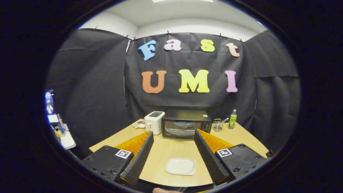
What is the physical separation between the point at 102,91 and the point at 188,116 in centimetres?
85.4

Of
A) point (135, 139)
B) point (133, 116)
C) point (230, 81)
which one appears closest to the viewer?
point (135, 139)

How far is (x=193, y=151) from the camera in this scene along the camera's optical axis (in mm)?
430

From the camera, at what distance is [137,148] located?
3.40 inches

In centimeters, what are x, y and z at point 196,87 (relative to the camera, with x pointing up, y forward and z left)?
(15.9, 92.3, -25.7)

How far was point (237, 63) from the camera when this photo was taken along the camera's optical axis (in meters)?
0.80

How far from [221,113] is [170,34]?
136.2 cm

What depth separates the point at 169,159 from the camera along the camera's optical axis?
36.2 centimetres

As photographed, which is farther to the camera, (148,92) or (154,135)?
(148,92)

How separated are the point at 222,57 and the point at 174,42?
651mm

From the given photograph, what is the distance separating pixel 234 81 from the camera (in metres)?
0.83

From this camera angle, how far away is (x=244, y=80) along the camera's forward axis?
2.684 feet

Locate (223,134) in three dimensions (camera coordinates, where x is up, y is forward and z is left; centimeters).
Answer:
(-31.7, 57.0, -40.8)

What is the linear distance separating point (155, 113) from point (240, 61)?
124.6 centimetres

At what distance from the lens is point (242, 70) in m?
0.81

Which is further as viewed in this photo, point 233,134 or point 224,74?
point 224,74

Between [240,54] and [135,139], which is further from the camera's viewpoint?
[240,54]

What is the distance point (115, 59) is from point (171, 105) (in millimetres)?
915

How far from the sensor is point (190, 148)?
453 millimetres

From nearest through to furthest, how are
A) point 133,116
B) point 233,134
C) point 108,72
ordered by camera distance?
1. point 233,134
2. point 108,72
3. point 133,116

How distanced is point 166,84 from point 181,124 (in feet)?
1.95

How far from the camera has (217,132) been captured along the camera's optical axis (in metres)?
0.62

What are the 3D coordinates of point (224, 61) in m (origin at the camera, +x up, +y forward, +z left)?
(0.531, 0.842, -0.628)
